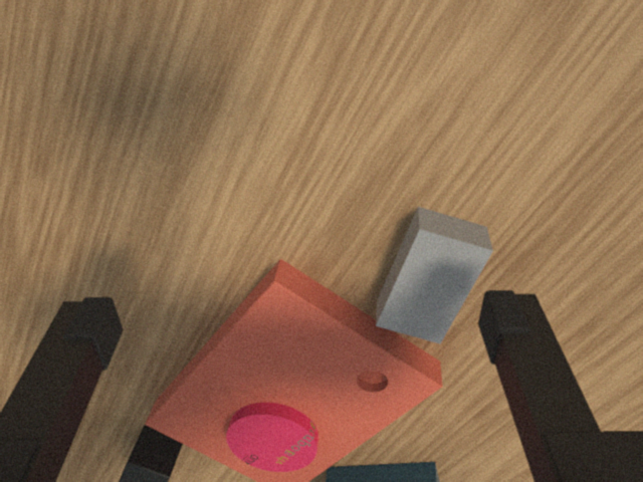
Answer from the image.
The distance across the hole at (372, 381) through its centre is 1.4cm.
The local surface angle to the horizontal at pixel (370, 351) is 0°.
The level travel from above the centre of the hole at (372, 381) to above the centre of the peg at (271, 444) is 6.0cm.
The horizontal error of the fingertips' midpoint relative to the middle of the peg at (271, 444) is 11.2cm.
